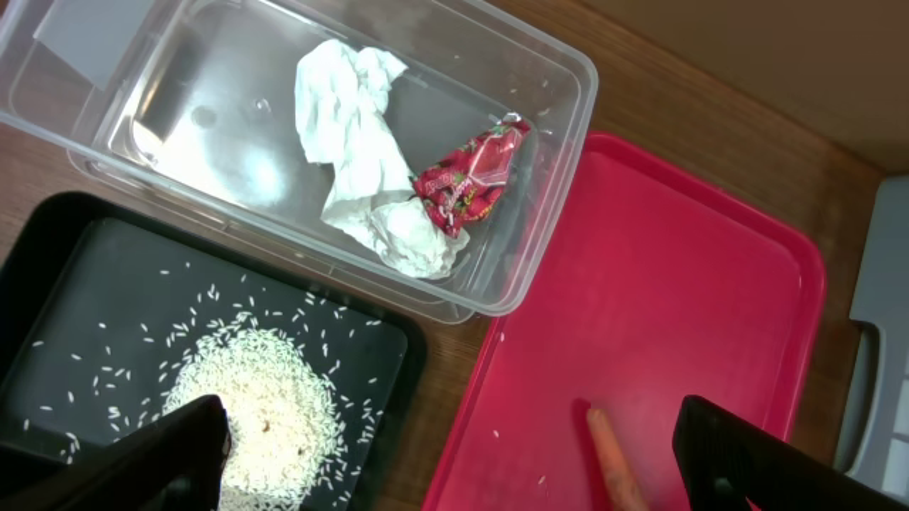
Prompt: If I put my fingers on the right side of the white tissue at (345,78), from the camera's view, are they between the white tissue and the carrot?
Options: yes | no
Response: yes

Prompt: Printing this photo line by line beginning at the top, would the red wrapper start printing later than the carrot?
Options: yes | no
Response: no

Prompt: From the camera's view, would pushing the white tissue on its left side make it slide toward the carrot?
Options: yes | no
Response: yes

